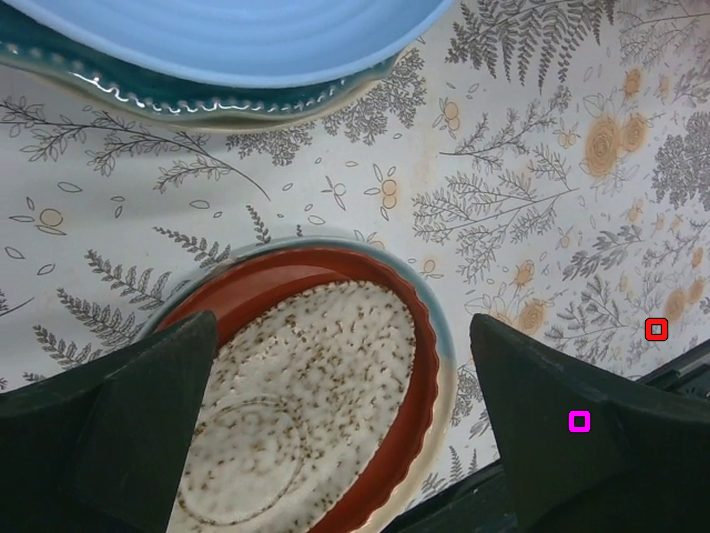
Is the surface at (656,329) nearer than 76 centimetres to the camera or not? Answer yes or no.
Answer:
yes
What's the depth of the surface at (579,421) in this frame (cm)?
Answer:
8.0 centimetres
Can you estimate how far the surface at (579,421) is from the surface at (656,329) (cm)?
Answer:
44.3 centimetres
